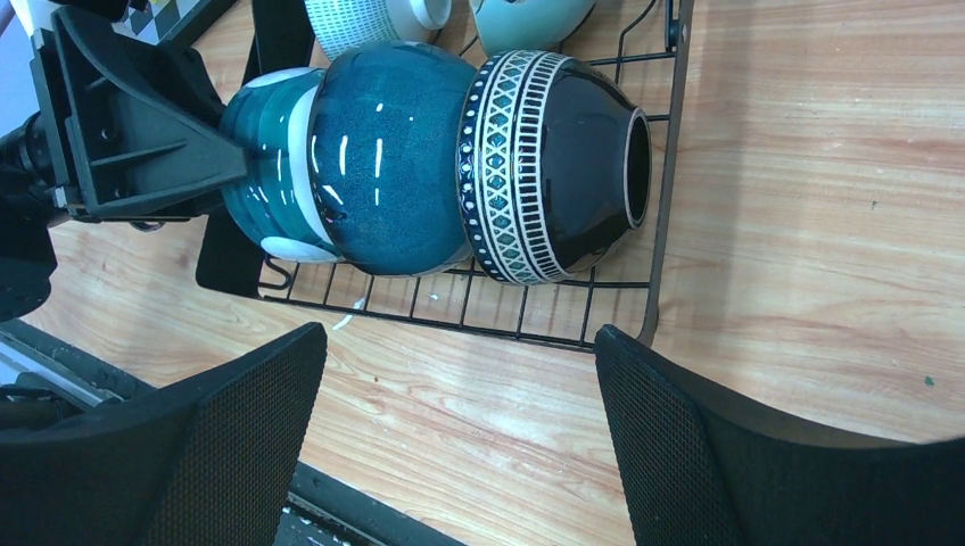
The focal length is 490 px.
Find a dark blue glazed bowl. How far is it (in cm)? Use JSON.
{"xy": [387, 113], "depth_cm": 19.9}
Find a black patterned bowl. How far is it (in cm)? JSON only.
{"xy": [554, 131], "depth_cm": 18.8}
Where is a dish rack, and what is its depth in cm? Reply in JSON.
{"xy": [453, 300], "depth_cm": 31.8}
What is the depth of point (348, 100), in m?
0.20
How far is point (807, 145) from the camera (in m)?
0.25
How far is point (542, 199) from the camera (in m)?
0.19
